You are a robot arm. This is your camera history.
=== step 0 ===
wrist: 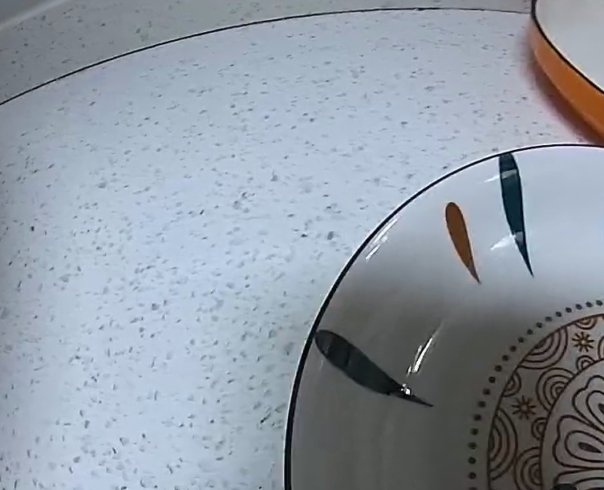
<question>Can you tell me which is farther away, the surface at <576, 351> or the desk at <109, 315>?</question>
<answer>the desk at <109, 315></answer>
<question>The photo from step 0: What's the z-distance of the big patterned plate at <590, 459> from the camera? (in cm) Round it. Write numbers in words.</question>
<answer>ten centimetres</answer>
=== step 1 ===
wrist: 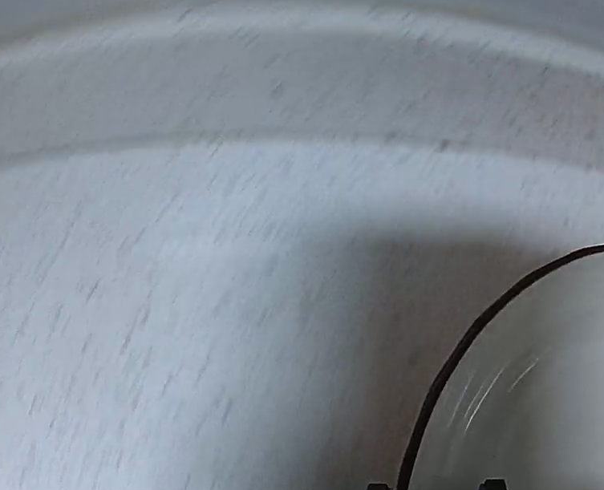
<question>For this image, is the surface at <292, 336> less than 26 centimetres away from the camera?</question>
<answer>yep</answer>
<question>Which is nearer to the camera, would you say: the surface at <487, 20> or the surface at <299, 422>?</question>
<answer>the surface at <299, 422></answer>
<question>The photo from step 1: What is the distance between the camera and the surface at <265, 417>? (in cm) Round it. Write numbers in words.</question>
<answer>fourteen centimetres</answer>
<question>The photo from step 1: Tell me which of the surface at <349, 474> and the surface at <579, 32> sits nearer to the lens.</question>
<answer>the surface at <349, 474></answer>
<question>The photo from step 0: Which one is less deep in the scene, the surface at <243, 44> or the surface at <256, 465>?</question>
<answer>the surface at <256, 465></answer>
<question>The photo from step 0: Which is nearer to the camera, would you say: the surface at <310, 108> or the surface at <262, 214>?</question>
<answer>the surface at <262, 214></answer>
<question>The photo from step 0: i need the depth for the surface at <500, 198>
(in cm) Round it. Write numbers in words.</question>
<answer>thirteen centimetres</answer>
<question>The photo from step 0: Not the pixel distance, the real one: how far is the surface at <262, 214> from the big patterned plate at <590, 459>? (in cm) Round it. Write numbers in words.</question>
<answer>thirteen centimetres</answer>
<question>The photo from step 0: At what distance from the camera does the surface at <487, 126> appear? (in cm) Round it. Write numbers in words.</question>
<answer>eighteen centimetres</answer>
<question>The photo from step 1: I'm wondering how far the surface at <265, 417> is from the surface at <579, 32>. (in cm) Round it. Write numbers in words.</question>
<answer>twenty-eight centimetres</answer>
